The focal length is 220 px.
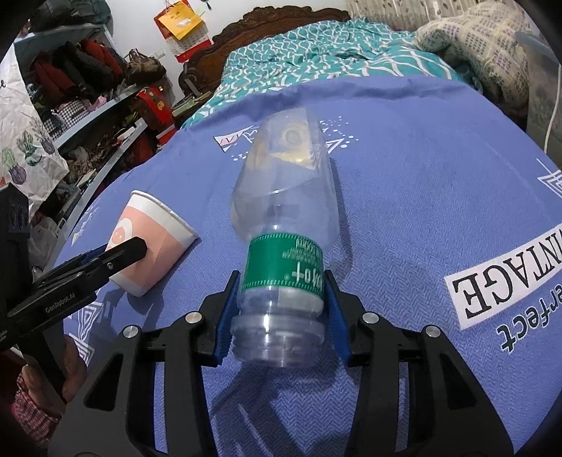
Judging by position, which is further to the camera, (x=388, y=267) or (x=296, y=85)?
(x=296, y=85)

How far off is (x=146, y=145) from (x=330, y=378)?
2.05 m

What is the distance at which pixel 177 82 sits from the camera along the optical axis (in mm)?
1582

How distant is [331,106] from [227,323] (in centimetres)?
35.8

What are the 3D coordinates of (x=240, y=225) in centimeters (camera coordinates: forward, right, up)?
(12.5, -2.4, 0.0)

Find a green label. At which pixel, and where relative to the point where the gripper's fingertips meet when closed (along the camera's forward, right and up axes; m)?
(283, 261), offset (-0.039, 0.000, 0.021)

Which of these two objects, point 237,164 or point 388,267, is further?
point 237,164

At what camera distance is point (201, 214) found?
8.62 inches

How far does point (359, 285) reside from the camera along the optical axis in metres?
0.12

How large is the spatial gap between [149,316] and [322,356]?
5.75 inches

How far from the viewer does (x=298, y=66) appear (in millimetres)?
746

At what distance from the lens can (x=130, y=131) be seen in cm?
128.7

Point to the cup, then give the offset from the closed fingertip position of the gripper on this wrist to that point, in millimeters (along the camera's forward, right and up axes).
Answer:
(151, 239), offset (29, -109, 25)

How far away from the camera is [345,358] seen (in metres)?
0.06

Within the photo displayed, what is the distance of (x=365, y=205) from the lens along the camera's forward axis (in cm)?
15.5

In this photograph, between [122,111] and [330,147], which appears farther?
[122,111]

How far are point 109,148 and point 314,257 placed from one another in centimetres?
152.2

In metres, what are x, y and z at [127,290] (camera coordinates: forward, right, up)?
(0.151, -0.137, -0.058)

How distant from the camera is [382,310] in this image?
102mm
